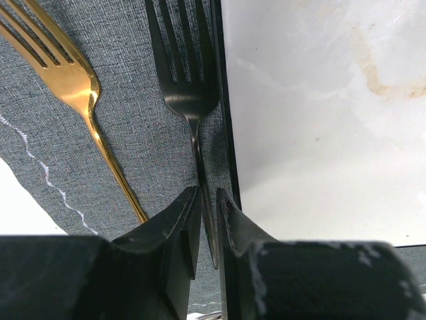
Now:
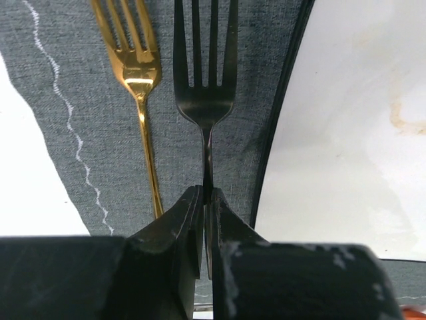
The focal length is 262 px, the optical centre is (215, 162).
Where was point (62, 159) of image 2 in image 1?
[35, 187]
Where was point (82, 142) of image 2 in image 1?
[47, 167]
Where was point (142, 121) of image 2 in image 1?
[97, 137]
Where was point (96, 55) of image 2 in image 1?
[29, 77]
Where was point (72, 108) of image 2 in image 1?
[25, 135]
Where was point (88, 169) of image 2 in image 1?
[64, 193]
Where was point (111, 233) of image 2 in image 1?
hidden
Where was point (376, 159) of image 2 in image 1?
[365, 135]
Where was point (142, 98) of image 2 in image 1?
[89, 113]
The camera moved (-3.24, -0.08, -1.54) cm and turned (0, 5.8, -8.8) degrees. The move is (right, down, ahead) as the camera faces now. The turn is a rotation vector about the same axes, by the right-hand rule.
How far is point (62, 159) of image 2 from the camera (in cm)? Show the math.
Same point in image 1: (35, 187)
Lens distortion: small
Without the rotation = (35, 187) rotated by (0, -5.8, 8.8) degrees = (-9, 157)
Shift in x = -9 - 62 = -71 px
Pixels from centre = -9 - 215 = -224 px
Depth = (focal length * move right - pixels from centre * move ahead) / shift = (262 * (-3.24) - (-224) * (-1.54)) / (-71) = (-848.88 - 344.96) / (-71) = -1193.84 / (-71) = 16.8 cm
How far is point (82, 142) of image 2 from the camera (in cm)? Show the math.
Same point in image 1: (47, 167)
Lens distortion: small
Without the rotation = (47, 167) rotated by (0, -5.8, 8.8) degrees = (8, 138)
Shift in x = 8 - 82 = -74 px
Pixels from centre = 8 - 215 = -207 px
Depth = (focal length * move right - pixels from centre * move ahead) / shift = (262 * (-3.24) - (-207) * (-1.54)) / (-74) = (-848.88 - 318.78) / (-74) = -1167.66 / (-74) = 15.8 cm
